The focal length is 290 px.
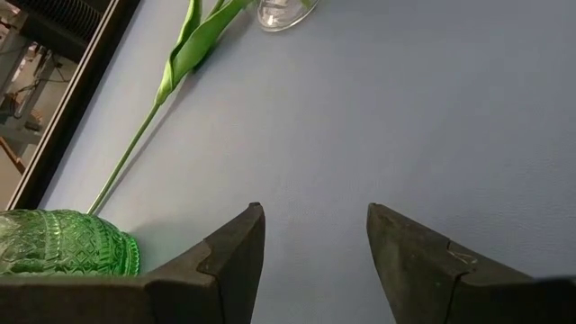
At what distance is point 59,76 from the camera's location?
93.97 inches

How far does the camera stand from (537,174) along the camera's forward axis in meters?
0.10

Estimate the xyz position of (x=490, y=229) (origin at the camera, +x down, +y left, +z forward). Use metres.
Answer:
(0.024, -0.074, 0.107)

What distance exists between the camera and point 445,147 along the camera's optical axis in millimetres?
123

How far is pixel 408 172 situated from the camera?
0.13 meters

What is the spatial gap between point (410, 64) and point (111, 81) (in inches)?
11.75

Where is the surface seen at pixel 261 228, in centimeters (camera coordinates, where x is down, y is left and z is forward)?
(2.1, 1.0, 9.6)

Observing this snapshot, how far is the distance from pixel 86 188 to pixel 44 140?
0.10 meters

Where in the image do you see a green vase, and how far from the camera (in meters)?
(63, 242), 0.159 meters

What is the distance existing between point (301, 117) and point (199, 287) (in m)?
0.13

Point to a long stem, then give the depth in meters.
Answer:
(181,63), 0.222 meters

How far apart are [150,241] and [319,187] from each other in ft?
0.43

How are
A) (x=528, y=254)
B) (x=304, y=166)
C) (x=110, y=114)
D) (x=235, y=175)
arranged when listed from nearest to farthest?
(x=528, y=254) → (x=304, y=166) → (x=235, y=175) → (x=110, y=114)

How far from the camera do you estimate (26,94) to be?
2.34m

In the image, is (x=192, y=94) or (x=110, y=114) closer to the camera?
(x=192, y=94)

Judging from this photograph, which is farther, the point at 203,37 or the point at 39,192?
the point at 39,192

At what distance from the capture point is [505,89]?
0.12 meters

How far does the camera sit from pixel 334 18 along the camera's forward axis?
0.17m

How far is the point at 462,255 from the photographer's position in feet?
0.22
